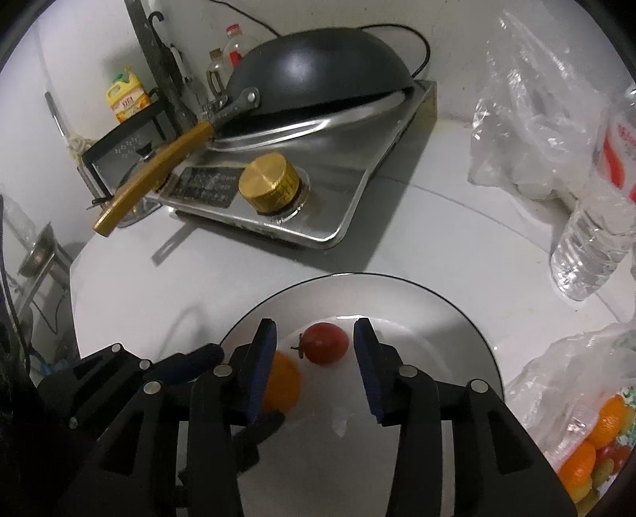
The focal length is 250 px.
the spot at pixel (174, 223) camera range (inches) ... 13.2
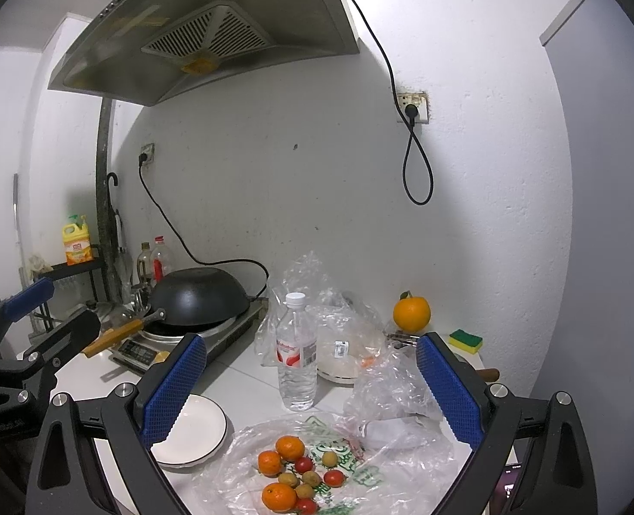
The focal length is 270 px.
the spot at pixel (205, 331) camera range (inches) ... 22.4
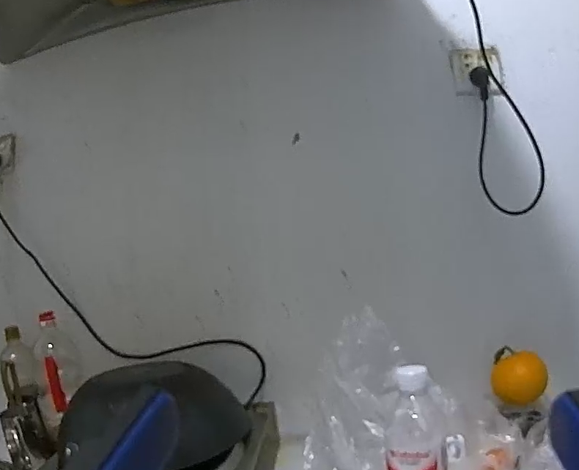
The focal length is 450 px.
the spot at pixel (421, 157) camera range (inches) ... 29.3
